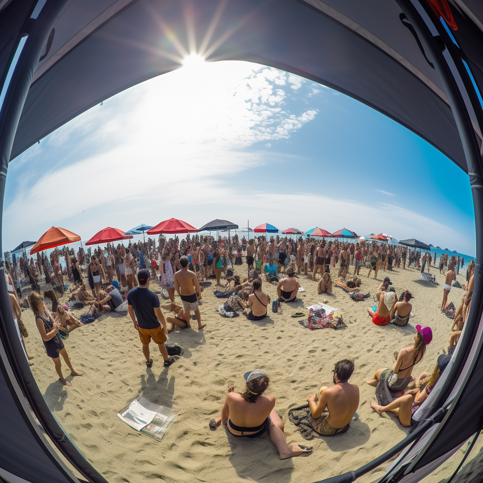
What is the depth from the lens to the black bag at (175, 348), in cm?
339.5
